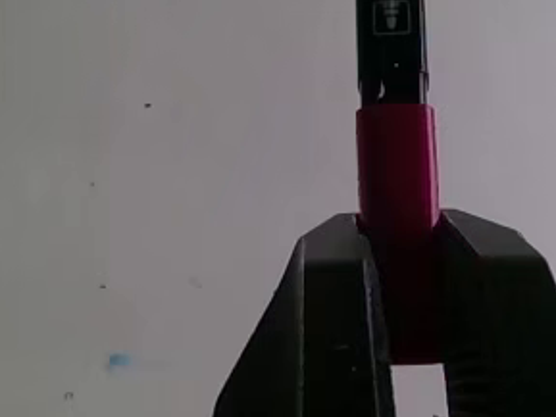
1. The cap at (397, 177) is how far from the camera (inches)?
3.7in.
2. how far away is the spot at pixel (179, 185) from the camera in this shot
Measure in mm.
171mm.
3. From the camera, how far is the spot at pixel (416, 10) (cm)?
9.7cm.
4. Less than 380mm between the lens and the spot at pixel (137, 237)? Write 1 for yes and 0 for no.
1
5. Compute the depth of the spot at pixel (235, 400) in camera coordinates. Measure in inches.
2.6in.
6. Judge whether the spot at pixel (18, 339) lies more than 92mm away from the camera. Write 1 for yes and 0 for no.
1
